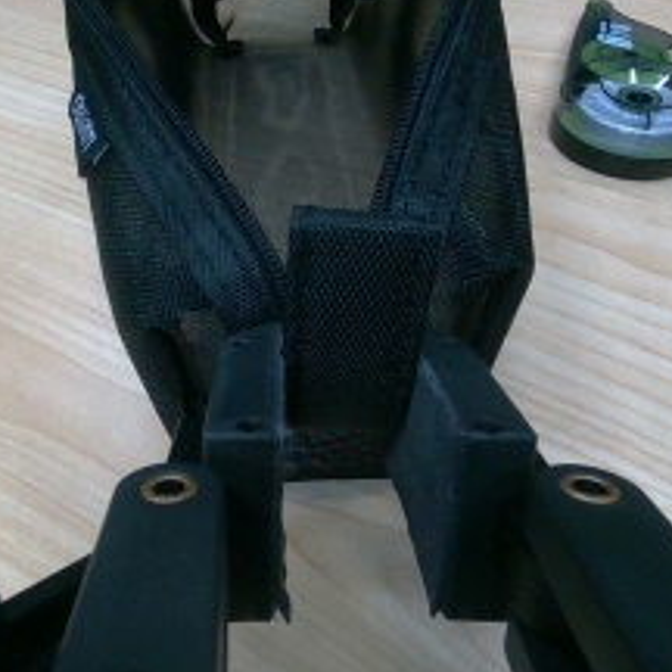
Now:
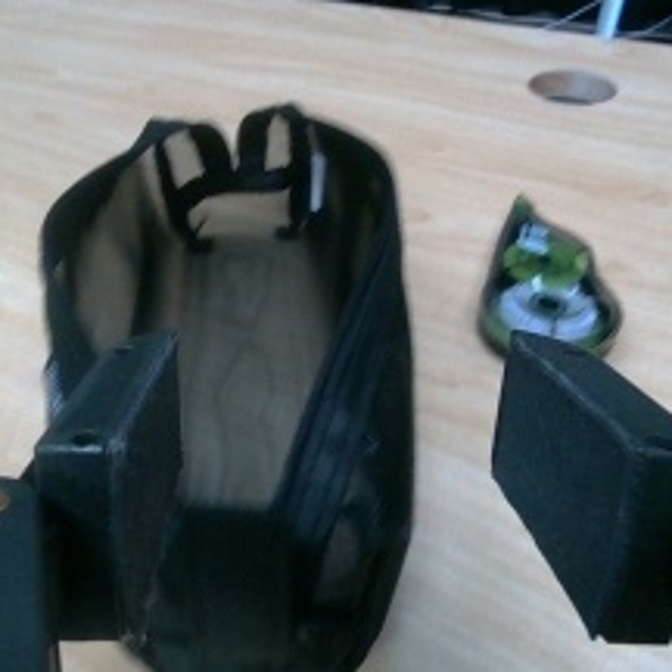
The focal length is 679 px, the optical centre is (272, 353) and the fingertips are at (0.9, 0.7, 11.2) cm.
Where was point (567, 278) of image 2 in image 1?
[659, 72]
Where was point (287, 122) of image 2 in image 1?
out of view
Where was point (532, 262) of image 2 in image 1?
[616, 56]
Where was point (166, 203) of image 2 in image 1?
out of view
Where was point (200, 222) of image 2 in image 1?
[229, 19]
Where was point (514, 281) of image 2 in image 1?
[597, 76]
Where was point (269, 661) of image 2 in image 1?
[355, 441]
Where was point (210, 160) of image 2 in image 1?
out of view
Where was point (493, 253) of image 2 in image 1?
[566, 55]
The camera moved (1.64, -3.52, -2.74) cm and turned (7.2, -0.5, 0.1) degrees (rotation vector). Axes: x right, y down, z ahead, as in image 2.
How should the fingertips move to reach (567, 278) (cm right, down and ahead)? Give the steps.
Same point in image 1: (659, 72)
Lens distortion: small
Without the rotation = (659, 72) rotated by (-7.2, 0.5, -0.1) degrees = (650, 166)
Disparity in y = 166 - 278 = -112 px
Pixels from centre = 166 - 353 = -187 px
Depth = (focal length · move down - pixels from centre · move ahead) / disparity = (679 · (-3.52) - (-187) · (-2.74)) / (-112) = (-2390.08 - 512.38) / (-112) = -2902.46 / (-112) = 25.9 cm
Right of the camera = (x - centre x) · depth / focal length = (567 - 272) · 25.9 / 679 = 11.3 cm
Down from the camera = (y - centre y) · depth / focal length = (278 - 353) · 25.9 / 679 = -2.9 cm
From the fingertips = (right, down, depth) - fingertips = (11.3, -2.9, 25.9) - (0.9, 0.7, 11.2) = (10.4, -3.6, 14.7) cm
Between the fingers? no
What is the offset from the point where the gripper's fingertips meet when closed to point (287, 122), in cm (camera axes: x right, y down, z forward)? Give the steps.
Same point in image 1: out of view, so can't triangulate
Estimated depth ≈ 26.4 cm
Right of the camera = (x - centre x) · depth / focal length = (287 - 272) · 26.4 / 679 = 0.6 cm
Down from the camera = (y - centre y) · depth / focal length = (122 - 353) · 26.4 / 679 = -9.0 cm
From the fingertips = (right, down, depth) - fingertips = (0.6, -9.0, 26.4) - (0.9, 0.7, 11.2) = (-0.3, -9.7, 15.2) cm
Between the fingers? no
